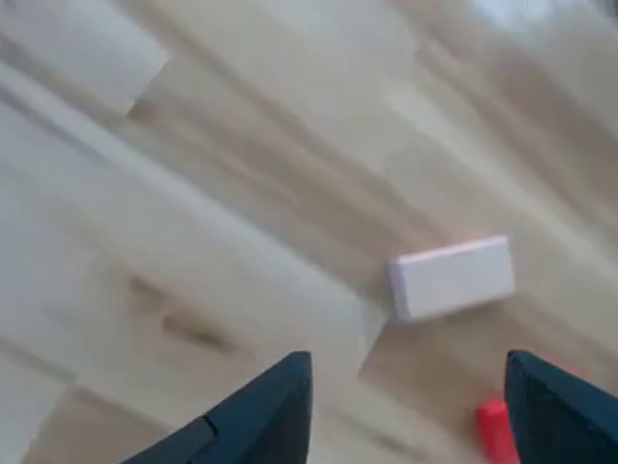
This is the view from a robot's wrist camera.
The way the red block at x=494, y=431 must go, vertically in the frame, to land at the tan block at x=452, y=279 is up.
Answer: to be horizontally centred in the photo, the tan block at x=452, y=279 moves left.
